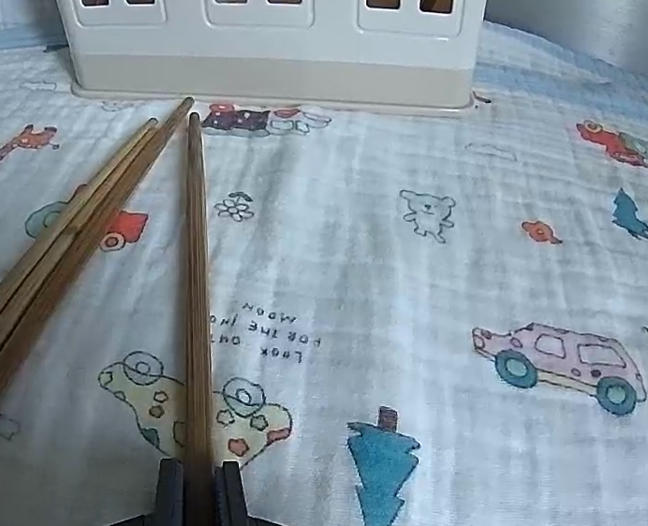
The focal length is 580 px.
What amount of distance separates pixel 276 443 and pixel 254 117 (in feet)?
0.49

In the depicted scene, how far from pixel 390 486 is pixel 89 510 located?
0.227 feet

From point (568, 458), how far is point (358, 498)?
58 mm

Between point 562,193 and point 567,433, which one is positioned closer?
point 567,433

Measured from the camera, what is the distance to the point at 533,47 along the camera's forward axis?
1.046 ft

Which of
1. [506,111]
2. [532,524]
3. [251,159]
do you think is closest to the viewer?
[532,524]

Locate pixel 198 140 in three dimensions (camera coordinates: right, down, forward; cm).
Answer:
(-4.7, -4.8, 21.7)

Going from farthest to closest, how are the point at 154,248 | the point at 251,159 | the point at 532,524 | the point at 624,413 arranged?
the point at 251,159, the point at 154,248, the point at 624,413, the point at 532,524

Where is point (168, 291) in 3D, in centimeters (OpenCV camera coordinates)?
(-4.5, 0.8, 16.3)

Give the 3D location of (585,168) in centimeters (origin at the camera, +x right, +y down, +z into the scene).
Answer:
(11.6, -4.3, 23.2)

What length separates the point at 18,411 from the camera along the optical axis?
0.13 meters

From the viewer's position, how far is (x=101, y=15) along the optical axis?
8.85 inches

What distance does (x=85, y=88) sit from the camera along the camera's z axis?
254 mm

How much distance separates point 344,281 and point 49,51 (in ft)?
0.80

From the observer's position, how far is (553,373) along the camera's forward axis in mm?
152

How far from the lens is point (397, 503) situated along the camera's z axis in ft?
0.40

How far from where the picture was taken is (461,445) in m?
0.13

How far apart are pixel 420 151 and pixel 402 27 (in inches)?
2.05

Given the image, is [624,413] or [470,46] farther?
[470,46]

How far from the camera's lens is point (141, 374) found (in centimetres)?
14.1

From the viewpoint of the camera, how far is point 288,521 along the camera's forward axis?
0.12m

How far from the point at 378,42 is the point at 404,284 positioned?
0.11 metres
